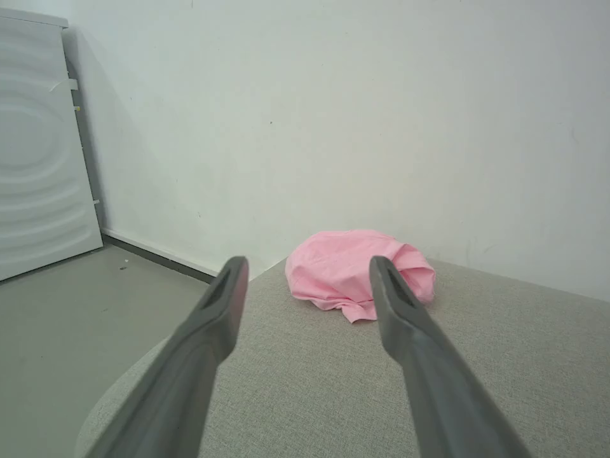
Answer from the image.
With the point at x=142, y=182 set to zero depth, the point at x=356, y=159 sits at -0.48 m.
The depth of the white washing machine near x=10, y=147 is 1.07 m.
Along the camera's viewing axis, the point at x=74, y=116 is 1.19 m out.
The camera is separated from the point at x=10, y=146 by 1.07 m.
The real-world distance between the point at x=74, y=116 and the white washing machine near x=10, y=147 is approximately 0.23 m.
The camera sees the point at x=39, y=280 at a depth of 1.25 m.
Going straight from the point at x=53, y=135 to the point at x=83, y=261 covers 0.55 m.
